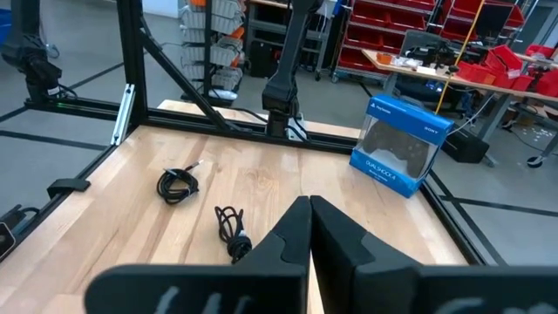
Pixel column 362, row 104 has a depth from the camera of 3.62 metres.
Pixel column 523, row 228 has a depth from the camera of 1.95 metres.
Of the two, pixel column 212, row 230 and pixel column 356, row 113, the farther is pixel column 356, row 113.
